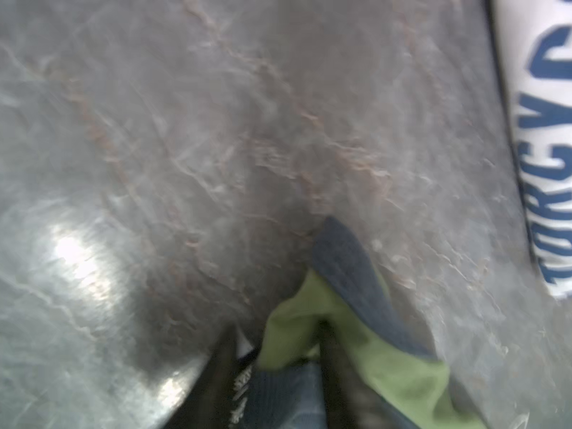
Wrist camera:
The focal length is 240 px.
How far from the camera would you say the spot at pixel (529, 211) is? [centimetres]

The camera is 15.6 cm from the spot at pixel (529, 211).

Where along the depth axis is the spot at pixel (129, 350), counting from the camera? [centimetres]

8.3 cm.

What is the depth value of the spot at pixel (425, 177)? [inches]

The camera is 4.9 in from the spot at pixel (425, 177).

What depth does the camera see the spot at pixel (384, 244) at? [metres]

0.120 m from the camera.

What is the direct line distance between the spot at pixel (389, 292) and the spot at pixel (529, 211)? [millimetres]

Looks like 111 mm.

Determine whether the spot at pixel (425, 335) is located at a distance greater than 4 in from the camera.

Yep

